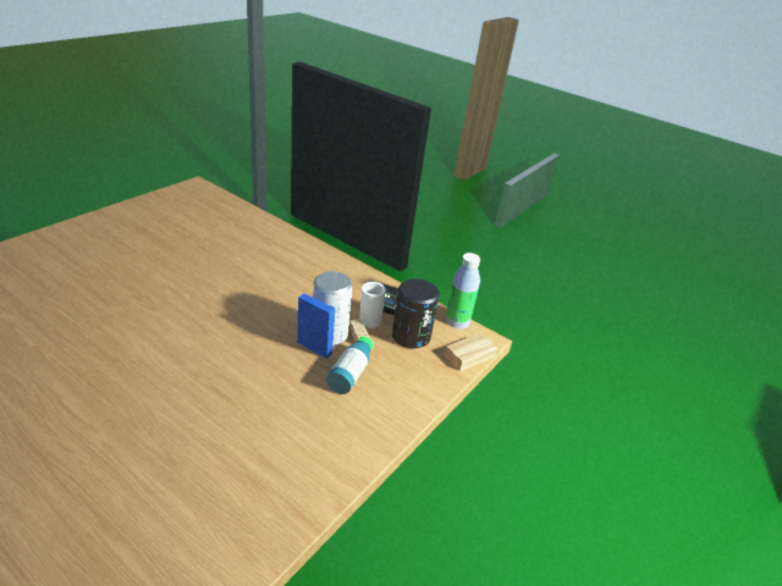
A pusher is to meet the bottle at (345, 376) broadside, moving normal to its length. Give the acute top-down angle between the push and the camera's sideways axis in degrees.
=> 17
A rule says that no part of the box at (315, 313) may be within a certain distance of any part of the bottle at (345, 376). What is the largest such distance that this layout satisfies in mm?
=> 27
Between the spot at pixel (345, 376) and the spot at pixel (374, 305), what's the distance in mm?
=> 181
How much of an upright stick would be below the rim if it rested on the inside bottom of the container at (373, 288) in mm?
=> 75
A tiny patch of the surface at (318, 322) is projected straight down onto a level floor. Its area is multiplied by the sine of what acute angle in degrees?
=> 0
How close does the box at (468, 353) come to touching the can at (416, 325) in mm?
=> 37
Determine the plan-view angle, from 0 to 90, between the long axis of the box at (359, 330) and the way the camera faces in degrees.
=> 25
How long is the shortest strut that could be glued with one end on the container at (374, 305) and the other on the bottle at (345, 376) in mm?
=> 66
